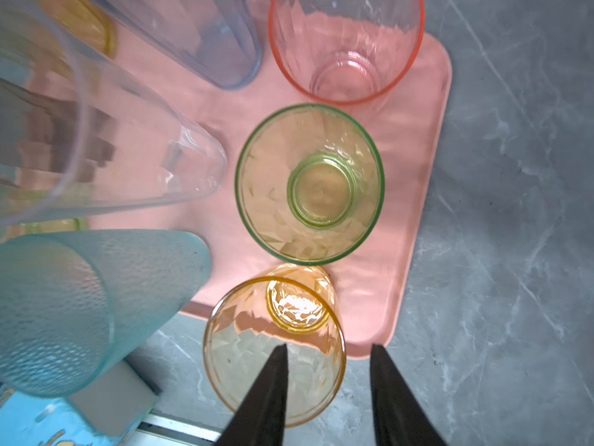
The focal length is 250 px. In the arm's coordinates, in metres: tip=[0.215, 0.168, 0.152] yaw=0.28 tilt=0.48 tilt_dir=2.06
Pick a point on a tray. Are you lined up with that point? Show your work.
Tray: pixel (368, 276)
Going straight down, the gripper lands at: (339, 273)
Offset right in the image ≈ 0.026 m
Offset up in the image ≈ -0.002 m
Image right, in the arm's axes = (cos(yaw), sin(yaw)) = (cos(0.28), sin(0.28)) = (0.961, 0.276)
Image up, in the arm's axes = (-sin(yaw), cos(yaw)) = (-0.276, 0.961)
Move = offset right · image right + offset up · image up = 0.026 · (0.961, 0.276) + (-0.002) · (-0.276, 0.961) = (0.026, 0.005) m
Goal = tip + move = (0.215, 0.168) + (0.026, 0.005) = (0.241, 0.173) m
Length of the move = √(0.026² + 0.005²) = 0.026 m
Lined up (within 0.02 m)? 0.026 ≥ 0.02, so no
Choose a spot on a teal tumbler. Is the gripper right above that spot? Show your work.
Teal tumbler: pixel (77, 294)
Going straight down, the gripper lands at: (339, 273)
Offset right in the image ≈ -0.121 m
Offset up in the image ≈ 0.015 m, after correcting for the viewing angle (in raw pixels, the point is below the landing spot)
Image right, in the arm's axes = (cos(yaw), sin(yaw)) = (cos(0.28), sin(0.28)) = (0.961, 0.276)
Image up, in the arm's axes = (-sin(yaw), cos(yaw)) = (-0.276, 0.961)
Move = offset right · image right + offset up · image up = -0.121 · (0.961, 0.276) + 0.015 · (-0.276, 0.961) = (-0.120, -0.019) m
Goal = tip + move = (0.215, 0.168) + (-0.120, -0.019) = (0.095, 0.149) m
Length of the move = √((-0.120)² + (-0.019)²) = 0.121 m
Lined up (within 0.02 m)? 0.121 ≥ 0.02, so no
